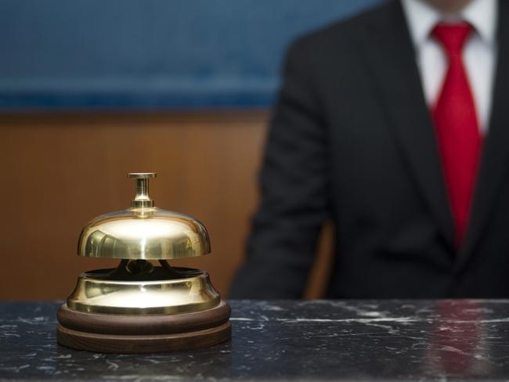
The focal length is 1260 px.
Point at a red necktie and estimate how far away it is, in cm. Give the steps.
Pixel: (457, 126)
Edges: (453, 24), (460, 243)
Span in pixels = sqrt((460 - 453)**2 + (243 - 24)**2) = 219 px
Physical span ~ 29.6 cm
Depth = focal length * physical span / span in pixels = 1260 * 29.6 / 219 = 170.3 cm
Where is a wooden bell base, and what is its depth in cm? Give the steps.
Pixel: (142, 331)
Edges: (56, 333), (230, 328)
Span in pixels = sqrt((230 - 56)**2 + (333 - 328)**2) = 174 px
Physical span ~ 13.1 cm
Depth = focal length * physical span / span in pixels = 1260 * 13.1 / 174 = 94.9 cm
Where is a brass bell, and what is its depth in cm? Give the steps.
Pixel: (142, 285)
Edges: (133, 352), (155, 174)
Span in pixels = sqrt((155 - 133)**2 + (352 - 174)**2) = 179 px
Physical span ~ 13.6 cm
Depth = focal length * physical span / span in pixels = 1260 * 13.6 / 179 = 95.7 cm
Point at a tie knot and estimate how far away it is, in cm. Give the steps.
Pixel: (452, 36)
Edges: (433, 35), (470, 33)
Span in pixels = sqrt((470 - 433)**2 + (35 - 33)**2) = 37 px
Physical span ~ 5.1 cm
Depth = focal length * physical span / span in pixels = 1260 * 5.1 / 37 = 173.7 cm
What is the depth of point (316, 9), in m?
2.16
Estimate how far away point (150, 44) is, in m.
2.15
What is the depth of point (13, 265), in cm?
220.5
